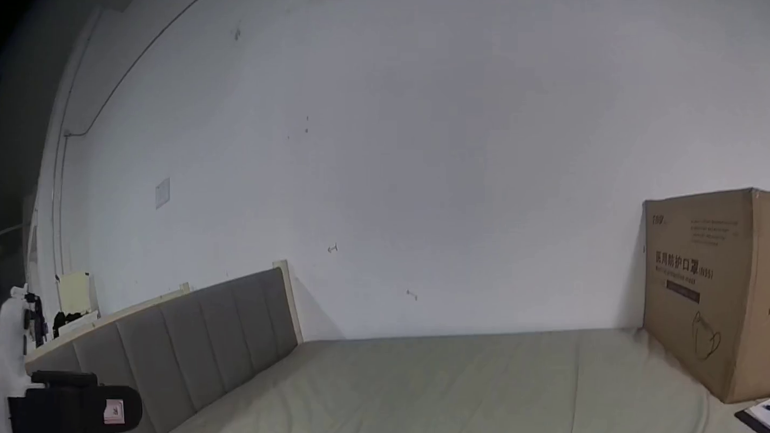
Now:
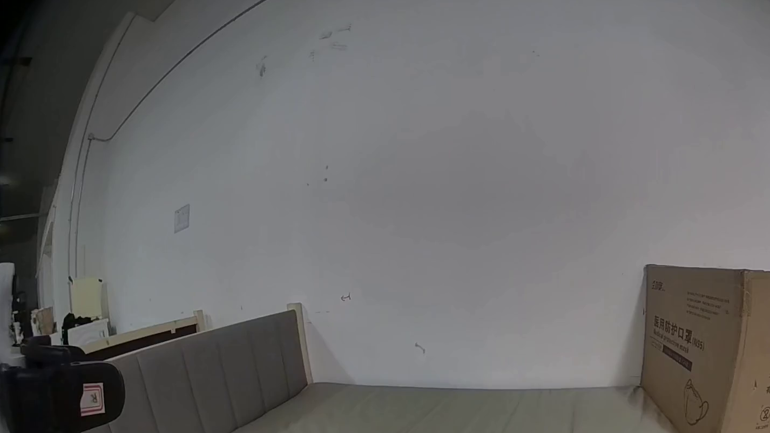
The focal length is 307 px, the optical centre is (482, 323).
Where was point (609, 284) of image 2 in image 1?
[607, 220]
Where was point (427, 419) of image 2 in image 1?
[423, 365]
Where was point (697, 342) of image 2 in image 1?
[704, 271]
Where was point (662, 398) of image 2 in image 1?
[668, 336]
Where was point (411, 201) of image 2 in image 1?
[396, 144]
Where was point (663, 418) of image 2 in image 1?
[670, 356]
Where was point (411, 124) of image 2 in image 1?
[394, 68]
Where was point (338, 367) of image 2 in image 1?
[329, 322]
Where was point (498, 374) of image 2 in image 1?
[495, 318]
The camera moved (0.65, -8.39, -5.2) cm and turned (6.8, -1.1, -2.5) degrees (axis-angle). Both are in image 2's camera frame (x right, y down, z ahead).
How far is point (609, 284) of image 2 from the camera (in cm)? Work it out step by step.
In image 1: (607, 220)
Lens distortion: too large to triangulate
Estimated depth ≈ 111.7 cm
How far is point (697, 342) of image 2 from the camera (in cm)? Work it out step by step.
In image 1: (704, 271)
Lens distortion: too large to triangulate
Estimated depth ≈ 72.0 cm
